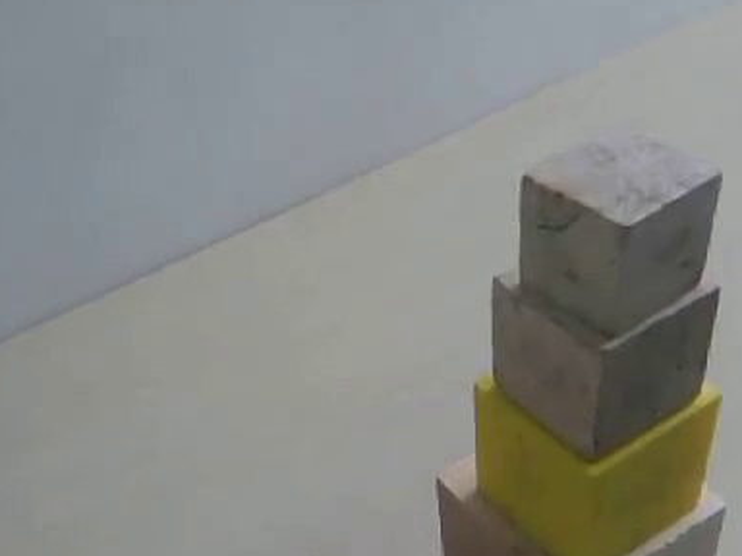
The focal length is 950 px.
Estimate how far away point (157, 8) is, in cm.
55.6
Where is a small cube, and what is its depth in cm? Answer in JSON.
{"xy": [615, 215], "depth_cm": 25.2}
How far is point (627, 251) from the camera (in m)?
0.26
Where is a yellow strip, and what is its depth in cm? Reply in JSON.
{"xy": [586, 510], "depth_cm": 31.7}
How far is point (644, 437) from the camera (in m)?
0.31
